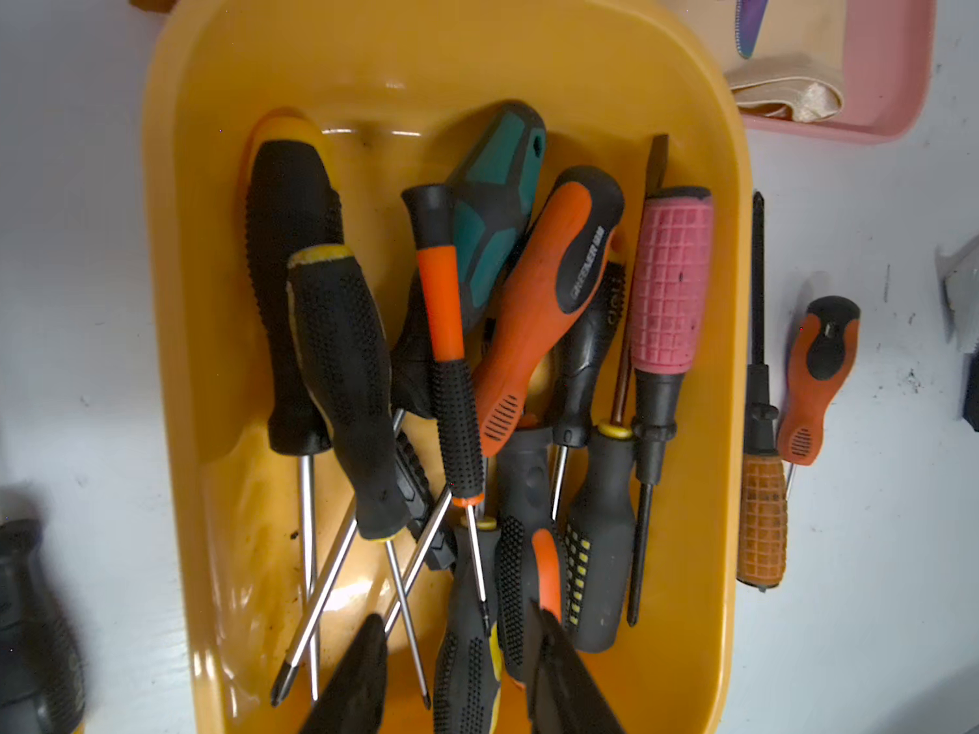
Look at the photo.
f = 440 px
Is the black-and-yellow screwdriver near (467, 689) less than 50 millimeters from the gripper's fingertips? Reply YES or NO.
NO
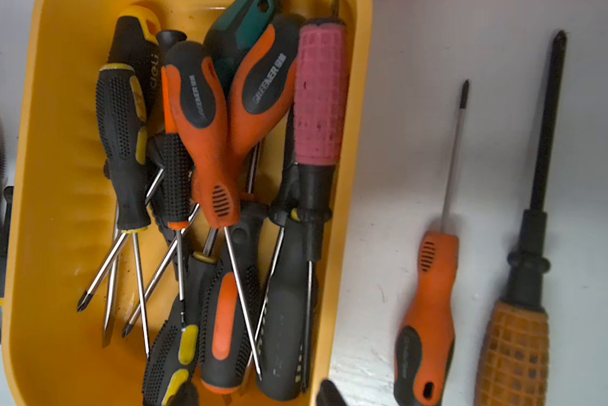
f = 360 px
Is the orange-black screwdriver near (429, 319) less than 83 millimeters from the gripper's fingertips? Reply YES or NO.
NO
